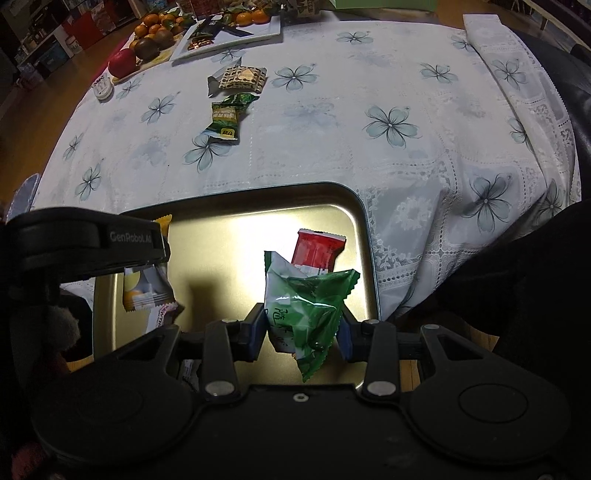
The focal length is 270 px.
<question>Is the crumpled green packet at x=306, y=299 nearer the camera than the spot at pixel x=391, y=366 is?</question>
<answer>No.</answer>
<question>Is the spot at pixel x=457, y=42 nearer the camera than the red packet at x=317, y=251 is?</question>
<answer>No.</answer>
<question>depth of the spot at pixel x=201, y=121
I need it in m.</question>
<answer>0.370 metres.</answer>
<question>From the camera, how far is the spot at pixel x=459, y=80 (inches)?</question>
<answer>13.9 inches.</answer>
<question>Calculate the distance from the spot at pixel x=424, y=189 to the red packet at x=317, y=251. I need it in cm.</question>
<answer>14.3 centimetres.</answer>
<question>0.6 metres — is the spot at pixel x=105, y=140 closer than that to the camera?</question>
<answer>Yes.</answer>
